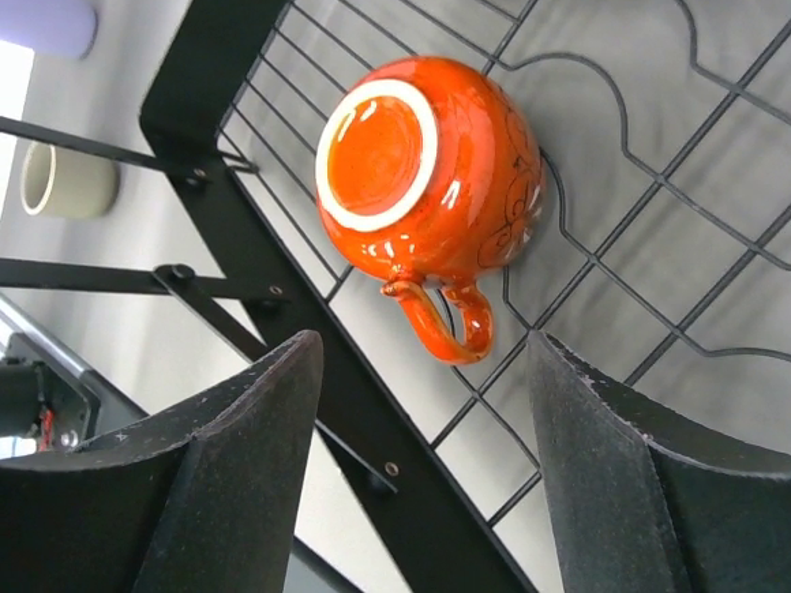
Q: Given that the dish rack at (689, 82) won't move, must the mug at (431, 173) go left or right to reach it?
A: Right.
Q: In the wrist camera image, which vertical direction is the dish rack at (689, 82) from the mug? Reply with down or up.
A: Up.
Q: Hey, if I nudge the gripper 2 cm forward, are the fingertips going to end up past the mug?
A: No.
